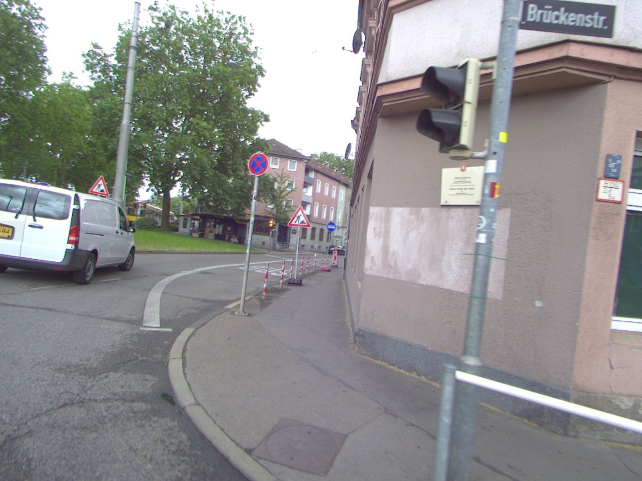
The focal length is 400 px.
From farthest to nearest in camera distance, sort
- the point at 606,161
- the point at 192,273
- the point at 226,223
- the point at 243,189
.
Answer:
the point at 226,223 → the point at 243,189 → the point at 192,273 → the point at 606,161

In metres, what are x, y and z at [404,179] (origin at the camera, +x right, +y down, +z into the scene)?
(1.05, -0.73, 4.99)

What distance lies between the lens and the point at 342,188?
237ft

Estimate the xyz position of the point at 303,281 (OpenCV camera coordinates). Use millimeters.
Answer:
(-666, 1558, 15607)

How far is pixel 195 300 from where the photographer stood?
8661mm

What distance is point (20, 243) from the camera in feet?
23.6

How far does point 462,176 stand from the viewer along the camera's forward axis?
444 cm

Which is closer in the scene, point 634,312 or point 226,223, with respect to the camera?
point 634,312

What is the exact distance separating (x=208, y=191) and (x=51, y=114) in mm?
28512

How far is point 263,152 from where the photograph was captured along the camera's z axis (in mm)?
7458

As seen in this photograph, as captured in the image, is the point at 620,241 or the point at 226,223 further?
the point at 226,223

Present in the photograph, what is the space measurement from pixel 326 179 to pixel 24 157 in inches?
1603

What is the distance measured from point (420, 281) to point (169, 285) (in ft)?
24.4

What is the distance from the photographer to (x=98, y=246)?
873 centimetres

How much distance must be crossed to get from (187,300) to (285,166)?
50373 millimetres

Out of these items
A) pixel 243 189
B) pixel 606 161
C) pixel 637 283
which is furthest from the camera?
pixel 243 189

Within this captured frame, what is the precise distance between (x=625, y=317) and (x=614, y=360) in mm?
495

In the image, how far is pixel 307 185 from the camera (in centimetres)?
6154

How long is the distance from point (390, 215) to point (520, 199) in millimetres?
1569

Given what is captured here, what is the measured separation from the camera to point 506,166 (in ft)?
8.58

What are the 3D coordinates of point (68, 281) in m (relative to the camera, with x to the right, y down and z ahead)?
(-5.39, 0.84, 8.39)

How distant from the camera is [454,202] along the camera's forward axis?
14.7 feet

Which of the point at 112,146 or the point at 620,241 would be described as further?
the point at 112,146
